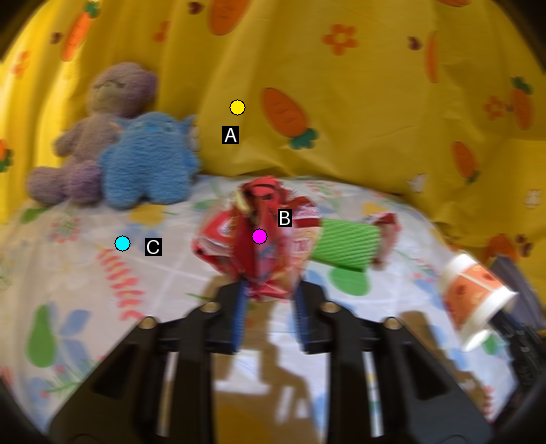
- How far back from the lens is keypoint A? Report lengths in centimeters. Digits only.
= 31.4
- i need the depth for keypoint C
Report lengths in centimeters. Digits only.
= 23.1
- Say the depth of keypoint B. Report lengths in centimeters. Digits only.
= 8.7
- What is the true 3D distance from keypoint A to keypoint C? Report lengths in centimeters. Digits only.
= 28.0
